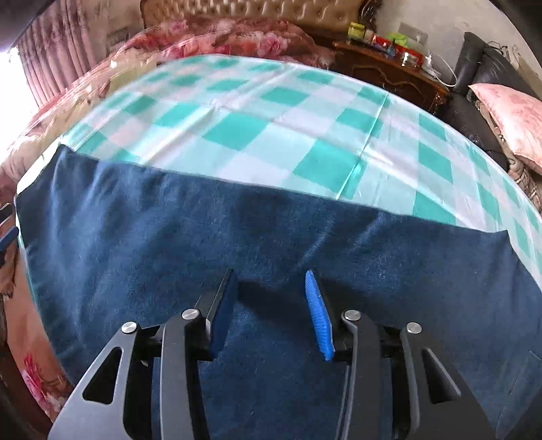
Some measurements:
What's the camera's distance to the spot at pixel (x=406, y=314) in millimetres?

About 106mm.

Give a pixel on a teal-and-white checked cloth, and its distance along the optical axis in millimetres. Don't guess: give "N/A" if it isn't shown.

(x=287, y=112), 233mm

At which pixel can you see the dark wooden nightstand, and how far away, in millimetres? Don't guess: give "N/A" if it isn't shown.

(x=389, y=73), 613mm

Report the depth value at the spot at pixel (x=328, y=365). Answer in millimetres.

About 94mm.

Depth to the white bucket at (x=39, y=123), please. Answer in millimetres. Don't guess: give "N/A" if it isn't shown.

N/A

